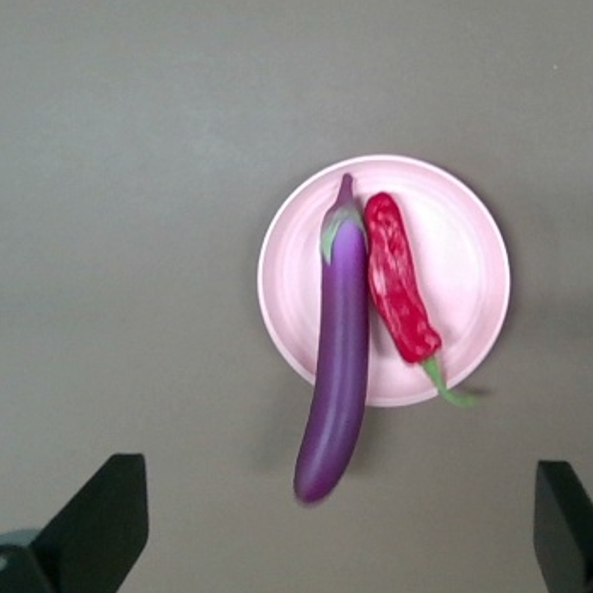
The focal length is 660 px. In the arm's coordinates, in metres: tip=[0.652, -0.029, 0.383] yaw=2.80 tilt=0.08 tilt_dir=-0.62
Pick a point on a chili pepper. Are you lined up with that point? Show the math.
Chili pepper: pixel (391, 271)
Where the gripper would land: (405, 300)
Gap right in the image ≈ -0.010 m
Gap up in the image ≈ 0.023 m
Image right, in the arm's axes = (cos(yaw), sin(yaw)) = (cos(2.80), sin(2.80)) = (-0.942, 0.335)
Image up, in the arm's axes = (-sin(yaw), cos(yaw)) = (-0.335, -0.942)
Move = gap right × image right + gap up × image up = -0.010 × (-0.942, 0.335) + 0.023 × (-0.335, -0.942) = (0.002, -0.025) m
Goal = tip + move = (0.652, -0.029) + (0.002, -0.025) = (0.654, -0.054) m
Distance to move = √(0.002² + (-0.025)²) = 0.025 m
Lined up (within 0.02 m)? 0.025 ≥ 0.02, so no
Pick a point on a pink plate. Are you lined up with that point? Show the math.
Pink plate: pixel (464, 268)
Where the gripper would land: (405, 300)
Gap right in the image ≈ 0.046 m
Gap up in the image ≈ 0.022 m
Image right, in the arm's axes = (cos(yaw), sin(yaw)) = (cos(2.80), sin(2.80)) = (-0.942, 0.335)
Image up, in the arm's axes = (-sin(yaw), cos(yaw)) = (-0.335, -0.942)
Move = gap right × image right + gap up × image up = 0.046 × (-0.942, 0.335) + 0.022 × (-0.335, -0.942) = (-0.051, -0.005) m
Goal = tip + move = (0.652, -0.029) + (-0.051, -0.005) = (0.601, -0.034) m
Distance to move = √((-0.051)² + (-0.005)²) = 0.051 m
Lined up (within 0.02 m)? 0.051 ≥ 0.02, so no
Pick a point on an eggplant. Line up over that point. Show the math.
Eggplant: pixel (338, 403)
Where the gripper would land: (405, 300)
Gap right in the image ≈ -0.049 m
Gap up in the image ≈ -0.073 m
Image right, in the arm's axes = (cos(yaw), sin(yaw)) = (cos(2.80), sin(2.80)) = (-0.942, 0.335)
Image up, in the arm's axes = (-sin(yaw), cos(yaw)) = (-0.335, -0.942)
Move = gap right × image right + gap up × image up = -0.049 × (-0.942, 0.335) + (-0.073) × (-0.335, -0.942) = (0.071, 0.052) m
Goal = tip + move = (0.652, -0.029) + (0.071, 0.052) = (0.723, 0.023) m
Distance to move = √(0.071² + 0.052²) = 0.088 m
Lined up already (within 0.02 m)? 0.088 ≥ 0.02, so no
